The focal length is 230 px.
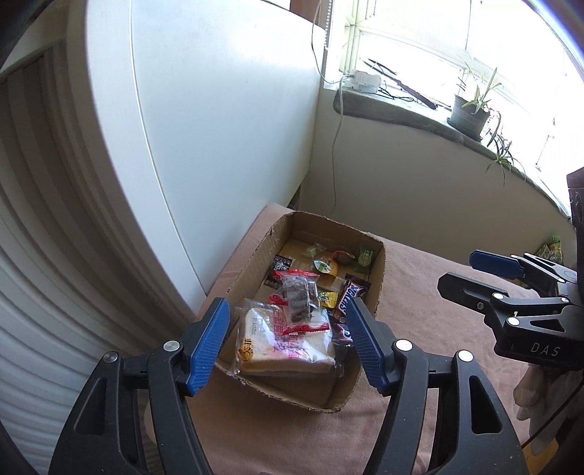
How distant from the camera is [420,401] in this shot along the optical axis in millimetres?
45

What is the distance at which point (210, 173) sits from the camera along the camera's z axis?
0.800 feet

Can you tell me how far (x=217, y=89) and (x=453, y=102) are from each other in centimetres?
77.4

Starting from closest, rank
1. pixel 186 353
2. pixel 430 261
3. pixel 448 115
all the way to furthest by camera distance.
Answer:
pixel 186 353, pixel 430 261, pixel 448 115

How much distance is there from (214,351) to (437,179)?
80.2 cm

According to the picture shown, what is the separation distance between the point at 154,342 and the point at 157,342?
1.1 centimetres

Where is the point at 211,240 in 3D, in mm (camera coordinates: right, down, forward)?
(-105, -3, 299)

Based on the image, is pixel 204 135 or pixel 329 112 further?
pixel 329 112

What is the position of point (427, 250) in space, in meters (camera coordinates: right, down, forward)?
(0.591, 0.034, 0.819)

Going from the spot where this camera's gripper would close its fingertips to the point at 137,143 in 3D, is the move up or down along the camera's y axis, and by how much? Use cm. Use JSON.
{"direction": "up", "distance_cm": 10.8}

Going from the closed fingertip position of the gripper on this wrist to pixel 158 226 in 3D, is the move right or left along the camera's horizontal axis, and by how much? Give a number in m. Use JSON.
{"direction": "left", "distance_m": 0.116}

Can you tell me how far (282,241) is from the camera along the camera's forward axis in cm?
37.4

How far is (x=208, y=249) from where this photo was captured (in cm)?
29.5

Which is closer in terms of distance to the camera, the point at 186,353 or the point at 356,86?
the point at 186,353

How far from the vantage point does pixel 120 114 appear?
10.1 cm

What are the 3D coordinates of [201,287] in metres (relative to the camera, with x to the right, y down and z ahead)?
(-0.121, 0.062, 0.295)

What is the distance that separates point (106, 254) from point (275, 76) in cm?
37.9

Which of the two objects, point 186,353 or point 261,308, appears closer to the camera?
point 186,353

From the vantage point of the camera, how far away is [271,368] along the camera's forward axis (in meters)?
0.205

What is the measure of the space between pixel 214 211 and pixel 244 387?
0.230 m

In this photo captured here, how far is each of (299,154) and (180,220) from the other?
0.467 meters

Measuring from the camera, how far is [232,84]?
0.687 feet

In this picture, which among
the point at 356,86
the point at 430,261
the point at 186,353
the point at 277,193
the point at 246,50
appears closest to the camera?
the point at 186,353

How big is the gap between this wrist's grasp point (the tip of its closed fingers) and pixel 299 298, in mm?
121

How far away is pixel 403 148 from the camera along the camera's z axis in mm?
602

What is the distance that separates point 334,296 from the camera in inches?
12.53

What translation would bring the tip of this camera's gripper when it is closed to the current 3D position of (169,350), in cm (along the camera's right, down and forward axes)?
(-4.5, 0.6, -6.1)
